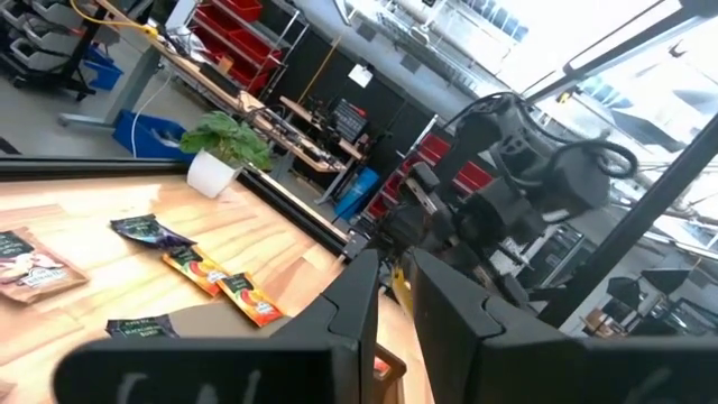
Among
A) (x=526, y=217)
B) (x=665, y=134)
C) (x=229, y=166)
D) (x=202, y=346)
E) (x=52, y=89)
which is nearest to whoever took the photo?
(x=202, y=346)

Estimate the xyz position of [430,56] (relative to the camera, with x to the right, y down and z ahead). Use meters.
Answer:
(0.857, -1.868, 4.545)

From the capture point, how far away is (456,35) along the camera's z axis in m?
4.111

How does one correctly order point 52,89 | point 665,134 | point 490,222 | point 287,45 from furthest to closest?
point 287,45 → point 665,134 → point 52,89 → point 490,222

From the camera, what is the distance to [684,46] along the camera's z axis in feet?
9.229

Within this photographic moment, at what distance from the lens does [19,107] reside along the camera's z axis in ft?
6.974

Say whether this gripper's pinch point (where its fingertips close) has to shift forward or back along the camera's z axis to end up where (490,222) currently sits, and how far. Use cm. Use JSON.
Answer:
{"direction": "forward", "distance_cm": 26.2}

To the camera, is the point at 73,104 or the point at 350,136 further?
the point at 350,136

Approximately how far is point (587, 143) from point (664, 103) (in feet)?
12.977

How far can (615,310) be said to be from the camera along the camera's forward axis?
4.223 meters

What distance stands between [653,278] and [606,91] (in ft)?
7.036

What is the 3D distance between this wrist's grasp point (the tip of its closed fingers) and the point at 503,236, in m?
0.276

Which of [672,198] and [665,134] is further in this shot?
[665,134]

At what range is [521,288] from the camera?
35.6cm

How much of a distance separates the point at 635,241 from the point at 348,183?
413.8cm

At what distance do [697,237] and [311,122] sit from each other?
469.7cm

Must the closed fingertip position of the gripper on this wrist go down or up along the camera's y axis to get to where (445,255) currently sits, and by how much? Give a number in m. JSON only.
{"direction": "down", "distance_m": 0.032}

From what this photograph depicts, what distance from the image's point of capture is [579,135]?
3.979 m

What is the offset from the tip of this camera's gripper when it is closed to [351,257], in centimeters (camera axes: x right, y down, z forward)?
(-3.2, 9.0, 65.2)

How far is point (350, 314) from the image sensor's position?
6.6 centimetres

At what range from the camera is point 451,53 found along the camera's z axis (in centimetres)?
446.5

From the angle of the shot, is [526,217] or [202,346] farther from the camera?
[526,217]

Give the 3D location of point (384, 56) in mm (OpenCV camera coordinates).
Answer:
(287, -1918, 4670)

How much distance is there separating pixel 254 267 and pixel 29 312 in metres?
0.272

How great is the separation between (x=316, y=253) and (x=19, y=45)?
2.836 metres

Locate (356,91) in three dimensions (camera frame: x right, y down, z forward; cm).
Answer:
(-7.5, -147.6, 470.1)

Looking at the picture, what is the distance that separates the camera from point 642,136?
12.190 feet
